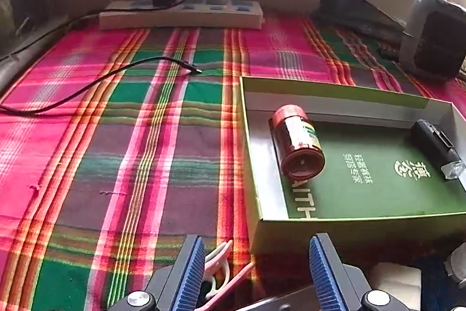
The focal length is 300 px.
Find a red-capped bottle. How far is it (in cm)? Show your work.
Position in the image: (297, 142)
Edge pixels: (276, 150), (316, 136)
Apparent size = √((316 - 276)² + (150 - 136)²) = 42 px
Real size ≈ 3.0 cm
Distance = focal length × real size / apparent size = 300 × 3.0 / 42 = 21.4 cm
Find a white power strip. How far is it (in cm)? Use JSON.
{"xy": [179, 17], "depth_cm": 39.3}
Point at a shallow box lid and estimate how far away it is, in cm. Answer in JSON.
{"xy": [356, 226], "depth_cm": 15.8}
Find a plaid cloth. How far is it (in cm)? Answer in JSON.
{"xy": [64, 175], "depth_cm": 19.3}
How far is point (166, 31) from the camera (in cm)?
38.7
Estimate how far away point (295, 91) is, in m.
0.257
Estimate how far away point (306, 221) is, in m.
0.148
